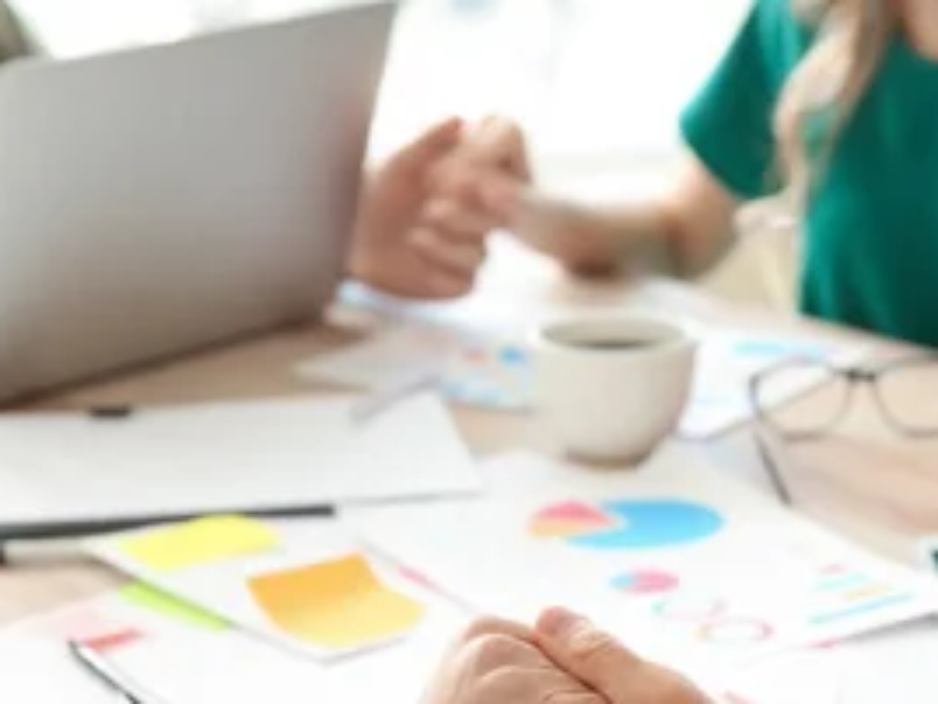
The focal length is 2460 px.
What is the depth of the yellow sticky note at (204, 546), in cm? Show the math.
Edges: (121, 556), (269, 527)
True size ≈ 8.5 cm
Apparent size = sqrt((269 - 121)^2 + (556 - 527)^2) = 151 px
Depth = focal length * true size / apparent size = 2460 * 8.5 / 151 = 138.5 cm
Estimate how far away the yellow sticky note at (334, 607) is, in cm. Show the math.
Edges: (246, 582), (422, 612)
True size ≈ 9.5 cm
Apparent size = sqrt((422 - 246)^2 + (612 - 582)^2) = 179 px
Depth = focal length * true size / apparent size = 2460 * 9.5 / 179 = 130.6 cm
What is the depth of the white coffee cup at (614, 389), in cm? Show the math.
Edges: (532, 389), (692, 389)
True size ≈ 9.7 cm
Apparent size = 692 - 532 = 160 px
Depth = focal length * true size / apparent size = 2460 * 9.7 / 160 = 149.1 cm
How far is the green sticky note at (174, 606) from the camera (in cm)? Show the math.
Edges: (121, 587), (227, 629)
True size ≈ 6.1 cm
Apparent size = sqrt((227 - 121)^2 + (629 - 587)^2) = 114 px
Depth = focal length * true size / apparent size = 2460 * 6.1 / 114 = 131.6 cm
